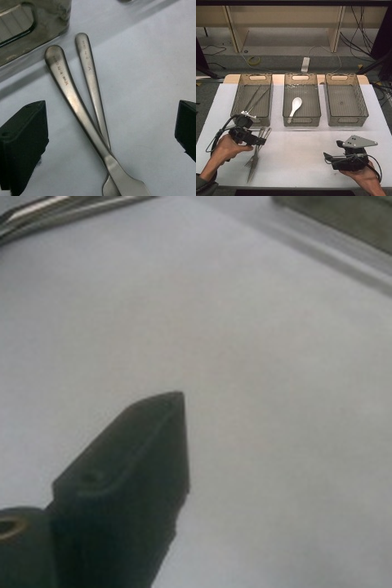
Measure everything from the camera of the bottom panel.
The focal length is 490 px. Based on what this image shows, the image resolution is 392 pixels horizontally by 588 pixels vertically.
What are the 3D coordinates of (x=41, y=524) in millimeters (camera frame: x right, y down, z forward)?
(-19, 17, 68)

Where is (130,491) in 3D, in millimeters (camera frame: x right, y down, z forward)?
(-9, 14, 72)

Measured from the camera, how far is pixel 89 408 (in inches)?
8.84

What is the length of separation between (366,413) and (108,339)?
0.426 ft

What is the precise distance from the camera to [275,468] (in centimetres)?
18.5

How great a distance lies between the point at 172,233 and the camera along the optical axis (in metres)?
0.290

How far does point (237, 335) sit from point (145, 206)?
130 millimetres

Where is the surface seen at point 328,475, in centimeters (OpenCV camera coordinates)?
(5.0, 3.2, 17.8)

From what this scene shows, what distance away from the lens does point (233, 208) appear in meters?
0.294

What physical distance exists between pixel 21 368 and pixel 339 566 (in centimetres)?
17.3

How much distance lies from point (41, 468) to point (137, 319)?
0.279ft

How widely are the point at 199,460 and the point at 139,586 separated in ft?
0.394

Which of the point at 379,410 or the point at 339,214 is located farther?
the point at 339,214

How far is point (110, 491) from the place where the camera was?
6.8 cm

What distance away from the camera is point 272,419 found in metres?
0.198

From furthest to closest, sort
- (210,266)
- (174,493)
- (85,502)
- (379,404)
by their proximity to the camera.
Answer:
(210,266) > (379,404) > (174,493) > (85,502)

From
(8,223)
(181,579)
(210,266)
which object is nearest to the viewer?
(181,579)

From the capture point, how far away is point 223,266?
0.264 metres

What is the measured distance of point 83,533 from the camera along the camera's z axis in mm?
68

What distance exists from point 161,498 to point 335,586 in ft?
0.320

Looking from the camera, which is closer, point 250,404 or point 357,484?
point 357,484

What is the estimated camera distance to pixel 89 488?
0.225 feet

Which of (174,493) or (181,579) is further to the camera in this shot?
(181,579)
